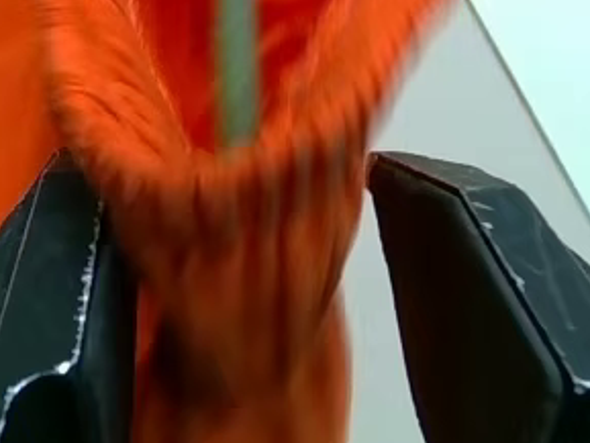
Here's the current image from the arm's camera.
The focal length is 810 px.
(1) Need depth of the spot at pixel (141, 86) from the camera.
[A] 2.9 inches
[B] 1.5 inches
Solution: [A] 2.9 inches
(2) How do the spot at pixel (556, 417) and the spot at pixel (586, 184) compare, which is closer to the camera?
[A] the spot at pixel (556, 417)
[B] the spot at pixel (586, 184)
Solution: [A] the spot at pixel (556, 417)
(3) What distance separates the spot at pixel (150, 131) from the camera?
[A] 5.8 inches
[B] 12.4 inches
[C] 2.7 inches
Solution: [C] 2.7 inches
